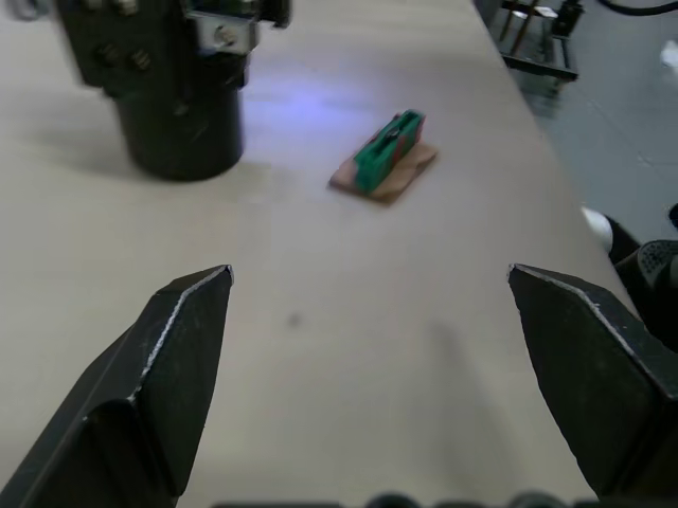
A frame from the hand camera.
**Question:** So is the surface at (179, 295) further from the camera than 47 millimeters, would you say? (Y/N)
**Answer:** Y

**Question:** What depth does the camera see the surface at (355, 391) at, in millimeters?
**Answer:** 115 millimeters

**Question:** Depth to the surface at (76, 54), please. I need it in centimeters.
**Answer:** 12.6 centimeters

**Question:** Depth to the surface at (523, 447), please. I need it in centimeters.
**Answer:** 10.7 centimeters

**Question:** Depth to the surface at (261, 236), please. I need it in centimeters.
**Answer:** 15.2 centimeters

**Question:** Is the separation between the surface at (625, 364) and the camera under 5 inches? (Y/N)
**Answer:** Y

